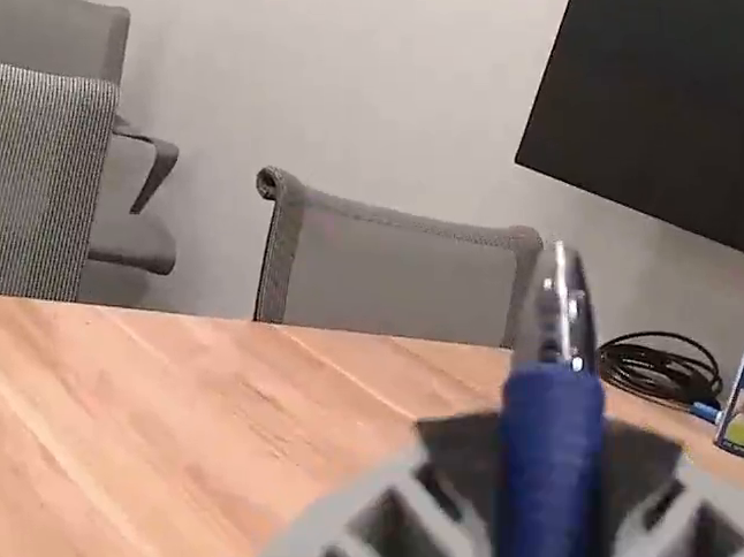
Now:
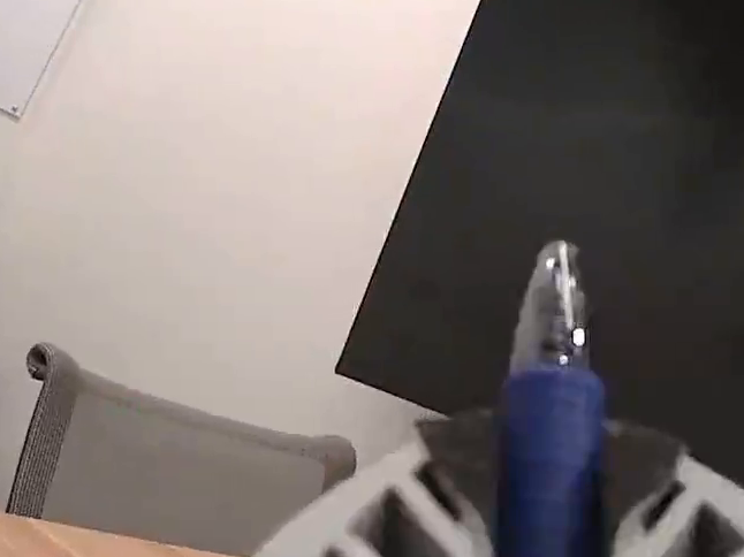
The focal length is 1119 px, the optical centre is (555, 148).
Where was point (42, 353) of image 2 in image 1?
[269, 177]
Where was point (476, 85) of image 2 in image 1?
out of view
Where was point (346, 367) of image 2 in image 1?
[525, 157]
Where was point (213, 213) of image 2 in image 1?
[377, 3]
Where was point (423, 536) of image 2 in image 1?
on the gripper
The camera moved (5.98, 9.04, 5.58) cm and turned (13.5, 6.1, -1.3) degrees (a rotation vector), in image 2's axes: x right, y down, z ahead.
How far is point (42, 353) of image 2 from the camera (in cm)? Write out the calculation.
Match in image 1: (269, 177)
Lens distortion: too large to triangulate
Depth ~ 102.0 cm
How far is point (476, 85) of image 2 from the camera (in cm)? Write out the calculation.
Match in image 1: out of view, so can't triangulate
Depth ~ 158.7 cm
